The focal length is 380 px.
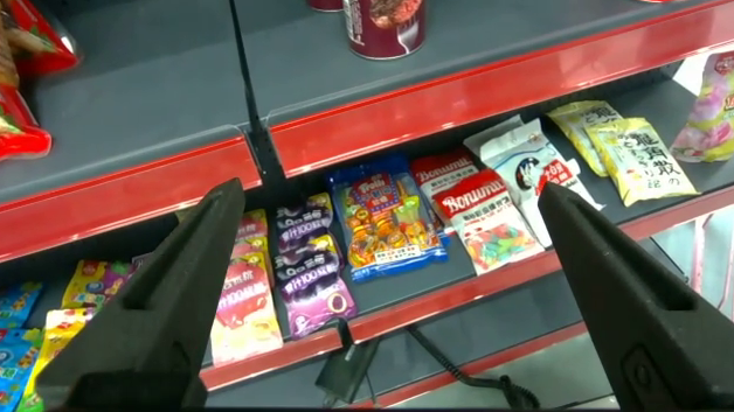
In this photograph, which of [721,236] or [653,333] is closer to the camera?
[653,333]

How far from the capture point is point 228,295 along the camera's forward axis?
0.633 meters

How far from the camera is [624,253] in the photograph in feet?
0.308

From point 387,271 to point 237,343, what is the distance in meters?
0.265

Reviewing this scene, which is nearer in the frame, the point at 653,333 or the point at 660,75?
the point at 653,333

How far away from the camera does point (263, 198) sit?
2.426 feet

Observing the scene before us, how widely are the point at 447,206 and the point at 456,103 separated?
1.279 feet

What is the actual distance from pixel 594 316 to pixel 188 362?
99 mm

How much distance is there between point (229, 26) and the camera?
379 mm

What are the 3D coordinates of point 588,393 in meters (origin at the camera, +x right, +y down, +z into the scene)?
(0.575, 0.489, 0.980)

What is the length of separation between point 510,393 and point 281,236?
2.333 feet

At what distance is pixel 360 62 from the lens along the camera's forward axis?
0.311 m

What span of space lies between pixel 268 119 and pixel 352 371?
0.779 metres

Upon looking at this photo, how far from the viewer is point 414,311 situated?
0.630 meters

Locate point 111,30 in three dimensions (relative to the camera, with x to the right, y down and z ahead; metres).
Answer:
(-0.279, -0.192, 0.414)

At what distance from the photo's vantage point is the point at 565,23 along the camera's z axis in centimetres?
30.7

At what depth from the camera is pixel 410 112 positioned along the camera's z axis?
0.292m

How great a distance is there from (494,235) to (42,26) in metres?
0.645

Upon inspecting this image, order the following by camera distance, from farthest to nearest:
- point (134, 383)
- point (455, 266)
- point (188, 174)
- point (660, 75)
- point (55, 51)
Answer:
point (660, 75) → point (455, 266) → point (55, 51) → point (188, 174) → point (134, 383)

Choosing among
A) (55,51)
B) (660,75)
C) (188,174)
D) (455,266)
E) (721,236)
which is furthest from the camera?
(721,236)

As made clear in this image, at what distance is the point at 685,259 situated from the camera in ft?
3.293

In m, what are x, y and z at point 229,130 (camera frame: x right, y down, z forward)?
(-0.099, -0.055, 0.275)

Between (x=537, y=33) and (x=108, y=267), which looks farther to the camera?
(x=108, y=267)
